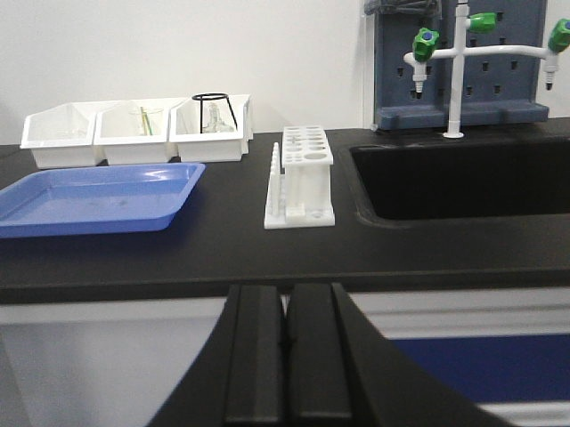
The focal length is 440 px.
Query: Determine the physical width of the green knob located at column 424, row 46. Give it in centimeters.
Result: 3.9 cm.
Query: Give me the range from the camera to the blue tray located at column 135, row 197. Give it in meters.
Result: 0.772 m.
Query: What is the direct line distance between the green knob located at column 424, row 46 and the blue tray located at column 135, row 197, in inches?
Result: 22.7 in.
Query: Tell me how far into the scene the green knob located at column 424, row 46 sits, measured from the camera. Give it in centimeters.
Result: 78.6 cm.
